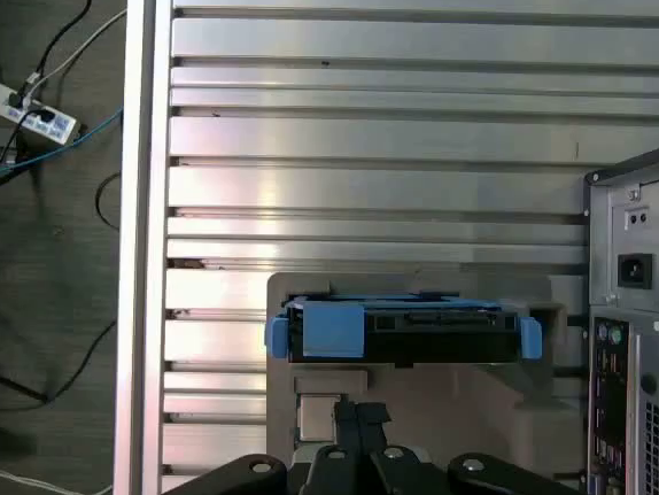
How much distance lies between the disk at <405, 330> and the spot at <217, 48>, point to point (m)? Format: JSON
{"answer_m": 0.28}
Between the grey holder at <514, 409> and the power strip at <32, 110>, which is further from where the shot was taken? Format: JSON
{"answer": "power strip"}
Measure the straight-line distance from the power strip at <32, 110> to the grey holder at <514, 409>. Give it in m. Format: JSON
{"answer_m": 1.37}
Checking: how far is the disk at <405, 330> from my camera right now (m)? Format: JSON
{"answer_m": 0.20}
